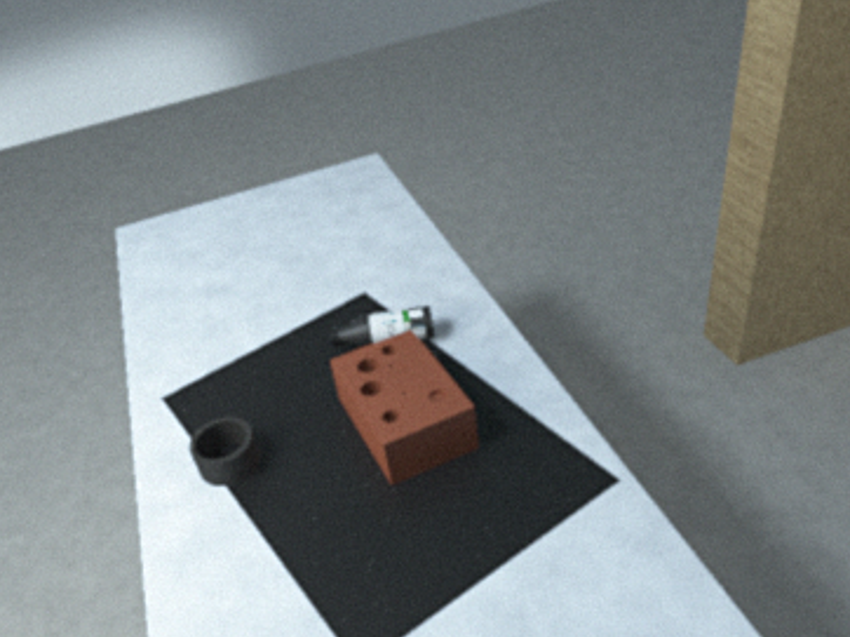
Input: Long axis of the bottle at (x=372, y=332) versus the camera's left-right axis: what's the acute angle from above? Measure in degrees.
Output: 6
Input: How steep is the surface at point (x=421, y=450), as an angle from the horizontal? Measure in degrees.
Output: 90
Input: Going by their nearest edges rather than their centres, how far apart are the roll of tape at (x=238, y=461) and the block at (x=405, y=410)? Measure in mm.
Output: 145
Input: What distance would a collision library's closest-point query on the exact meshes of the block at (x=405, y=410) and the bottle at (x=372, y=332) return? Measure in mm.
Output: 51
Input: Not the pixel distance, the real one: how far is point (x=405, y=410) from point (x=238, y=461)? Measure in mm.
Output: 246
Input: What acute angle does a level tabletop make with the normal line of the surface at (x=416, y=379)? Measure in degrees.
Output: 90
